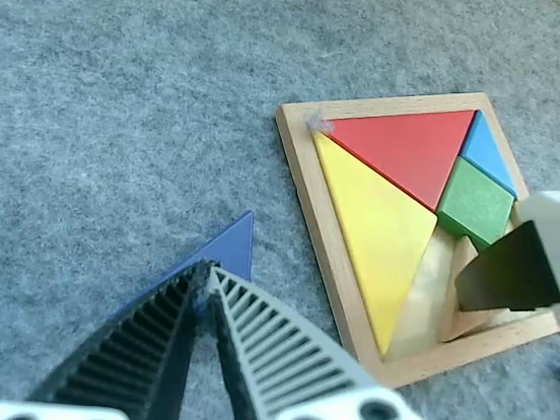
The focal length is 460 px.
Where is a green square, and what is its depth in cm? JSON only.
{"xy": [475, 205], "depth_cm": 19.9}
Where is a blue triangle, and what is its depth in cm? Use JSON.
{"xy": [480, 150], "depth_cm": 21.2}
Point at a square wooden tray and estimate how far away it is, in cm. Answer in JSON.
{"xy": [450, 355], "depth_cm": 17.7}
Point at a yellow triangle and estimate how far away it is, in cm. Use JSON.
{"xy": [388, 228], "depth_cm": 18.4}
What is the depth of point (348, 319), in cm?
16.9
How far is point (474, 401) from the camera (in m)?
0.181
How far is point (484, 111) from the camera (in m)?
0.227
